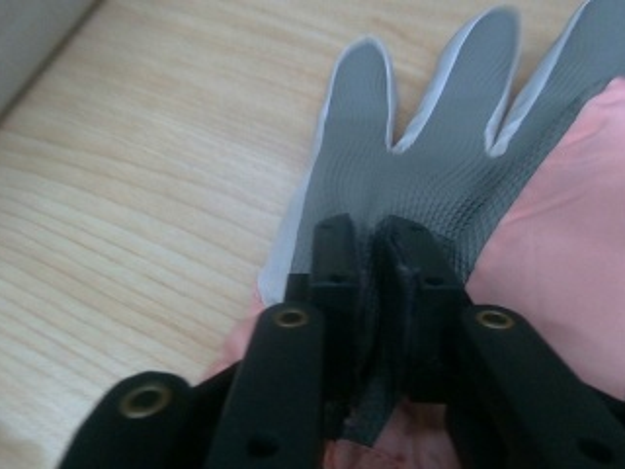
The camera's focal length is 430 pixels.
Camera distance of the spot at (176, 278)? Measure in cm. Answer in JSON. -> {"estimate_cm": 14.5}
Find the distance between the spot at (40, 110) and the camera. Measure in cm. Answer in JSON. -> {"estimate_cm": 18.7}
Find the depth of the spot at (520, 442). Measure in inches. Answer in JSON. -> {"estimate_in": 1.9}
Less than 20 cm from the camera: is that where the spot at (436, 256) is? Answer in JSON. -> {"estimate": true}
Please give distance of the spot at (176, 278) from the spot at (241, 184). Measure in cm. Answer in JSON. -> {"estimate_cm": 4.0}
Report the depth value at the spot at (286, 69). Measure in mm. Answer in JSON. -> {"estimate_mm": 176}
